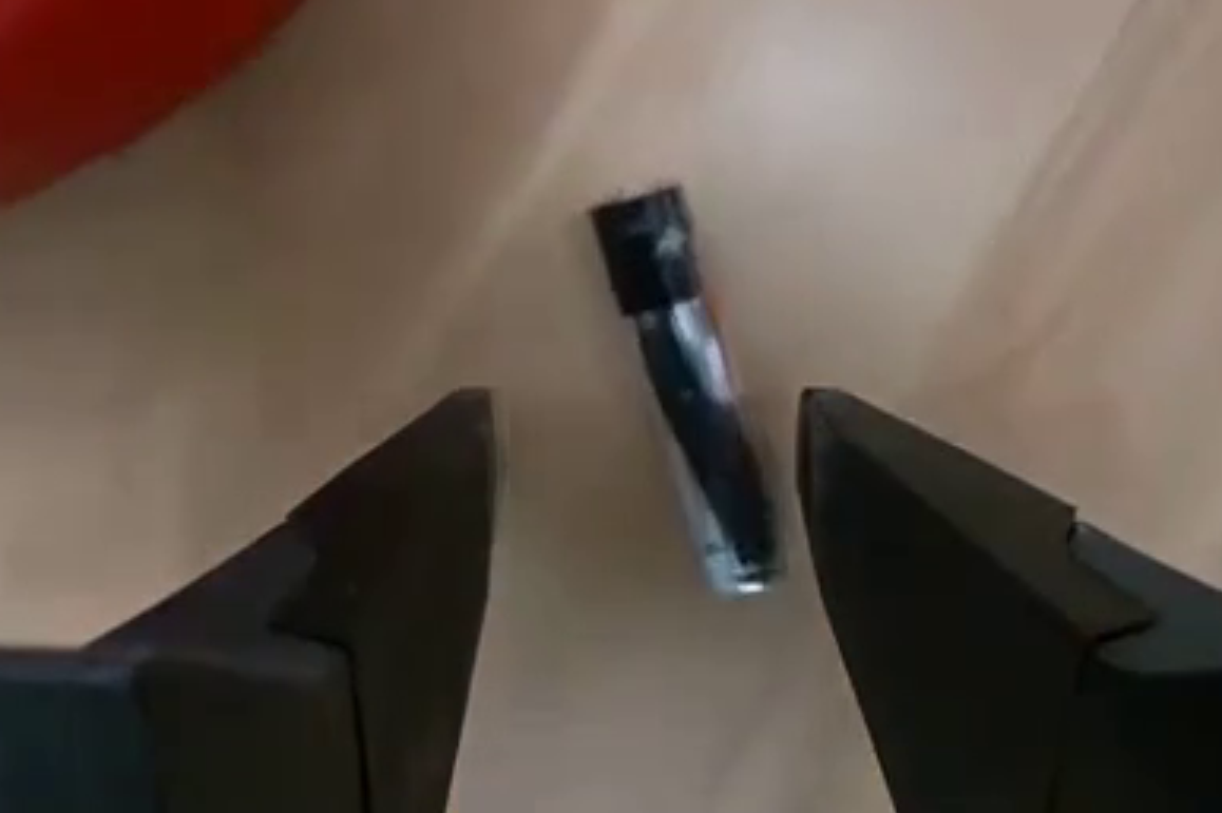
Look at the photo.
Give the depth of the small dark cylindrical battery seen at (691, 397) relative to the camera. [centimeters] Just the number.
10.7
